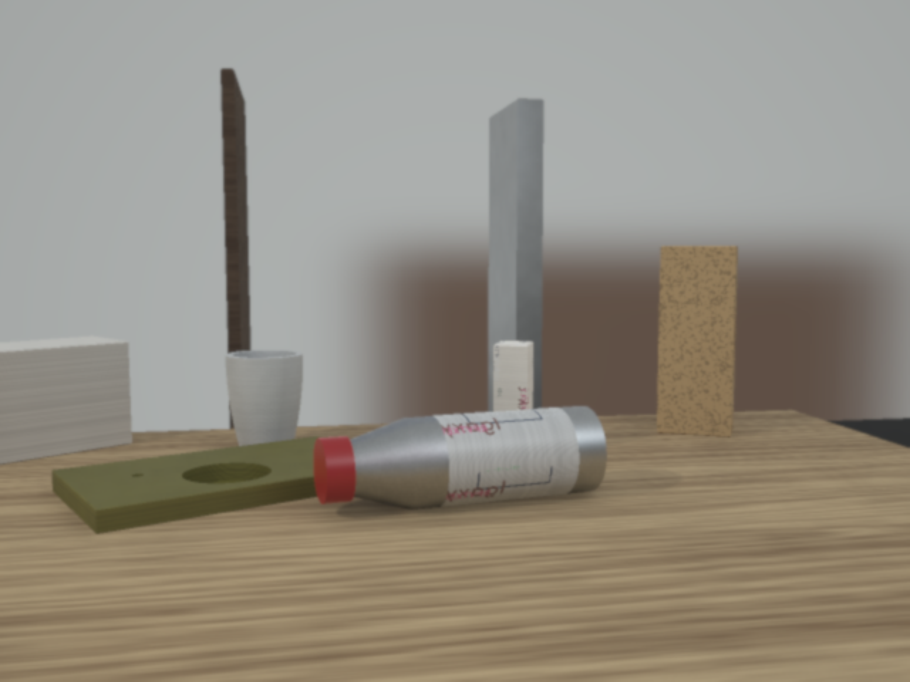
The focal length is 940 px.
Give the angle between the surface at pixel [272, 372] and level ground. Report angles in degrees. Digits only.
88
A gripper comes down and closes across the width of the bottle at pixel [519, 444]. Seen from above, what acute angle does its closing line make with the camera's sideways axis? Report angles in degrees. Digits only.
70
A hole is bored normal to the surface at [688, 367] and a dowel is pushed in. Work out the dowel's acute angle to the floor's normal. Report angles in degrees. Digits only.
90
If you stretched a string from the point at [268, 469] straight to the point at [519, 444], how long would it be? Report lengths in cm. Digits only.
13.4
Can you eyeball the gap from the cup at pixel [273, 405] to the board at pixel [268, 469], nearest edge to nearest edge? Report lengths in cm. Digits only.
1.2
